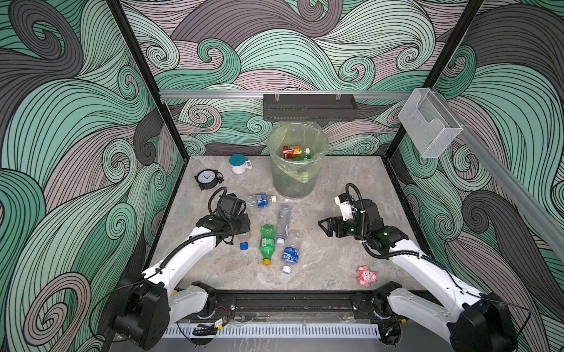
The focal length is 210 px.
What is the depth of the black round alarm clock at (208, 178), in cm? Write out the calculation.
Actual span ≈ 12.5 cm
Edges: (198, 184), (219, 171)
Apparent span = √((219 - 198)² + (184 - 171)²) = 25 px
Distance = focal length × actual span / apparent span = 210 × 12.5 / 25 = 105.0 cm
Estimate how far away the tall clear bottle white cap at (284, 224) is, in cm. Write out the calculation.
Actual span ≈ 18.9 cm
Edges: (281, 244), (287, 203)
Apparent span = √((287 - 281)² + (244 - 203)²) = 41 px
Distance = focal length × actual span / apparent span = 210 × 18.9 / 41 = 96.8 cm
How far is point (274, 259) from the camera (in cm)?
86.1
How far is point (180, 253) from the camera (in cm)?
48.7
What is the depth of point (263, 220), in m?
0.976
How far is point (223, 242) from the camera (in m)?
0.673
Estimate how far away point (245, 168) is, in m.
1.148
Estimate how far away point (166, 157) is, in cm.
108.0
